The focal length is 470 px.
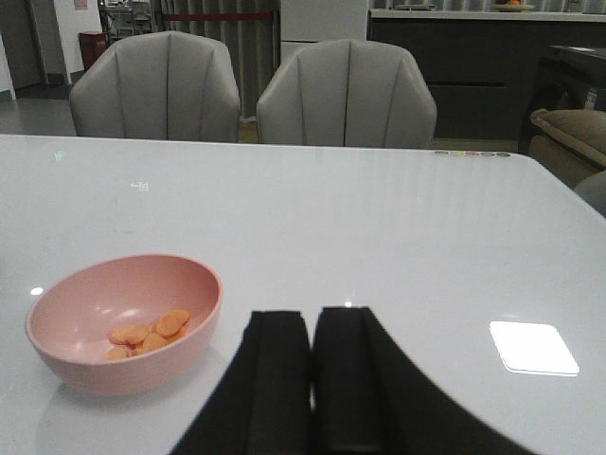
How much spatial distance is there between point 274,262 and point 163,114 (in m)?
0.982

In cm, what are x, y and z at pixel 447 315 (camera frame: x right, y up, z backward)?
(13.4, -9.0, -42.5)

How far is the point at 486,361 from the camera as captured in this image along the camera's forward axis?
37.2cm

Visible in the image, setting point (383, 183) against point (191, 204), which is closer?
point (191, 204)

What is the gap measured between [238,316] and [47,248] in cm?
26.0

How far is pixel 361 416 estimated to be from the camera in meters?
0.083

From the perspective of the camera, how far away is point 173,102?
1336mm

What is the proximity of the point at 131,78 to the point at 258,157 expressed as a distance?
0.682 m

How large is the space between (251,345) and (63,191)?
0.671m

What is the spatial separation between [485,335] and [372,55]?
0.988 meters

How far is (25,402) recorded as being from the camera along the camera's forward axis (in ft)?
1.078

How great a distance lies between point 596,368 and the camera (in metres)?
0.367

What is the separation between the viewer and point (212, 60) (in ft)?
4.194

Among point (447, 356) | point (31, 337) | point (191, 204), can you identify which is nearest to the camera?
point (31, 337)

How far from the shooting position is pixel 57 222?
590 mm

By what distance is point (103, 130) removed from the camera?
50.92 inches

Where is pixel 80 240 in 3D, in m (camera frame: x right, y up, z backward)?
(-0.257, -0.028, -0.546)

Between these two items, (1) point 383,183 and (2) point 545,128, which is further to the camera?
(2) point 545,128

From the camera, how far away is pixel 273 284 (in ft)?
1.527

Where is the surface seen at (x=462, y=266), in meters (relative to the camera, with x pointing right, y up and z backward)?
(0.174, -0.054, -0.502)

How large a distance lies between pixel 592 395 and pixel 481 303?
119mm

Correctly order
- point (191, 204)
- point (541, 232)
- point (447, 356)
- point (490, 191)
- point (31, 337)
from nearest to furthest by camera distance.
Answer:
point (31, 337) → point (447, 356) → point (541, 232) → point (191, 204) → point (490, 191)
